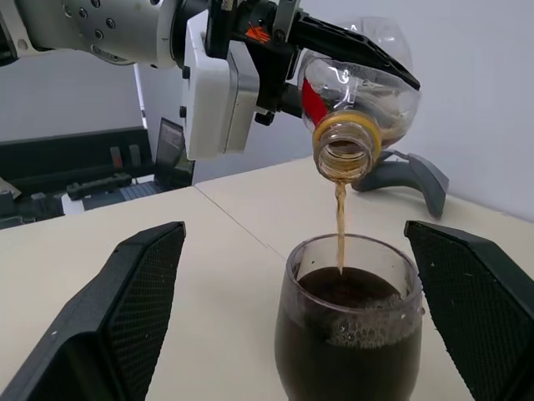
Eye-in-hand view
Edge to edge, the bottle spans fifty-one millimetres.
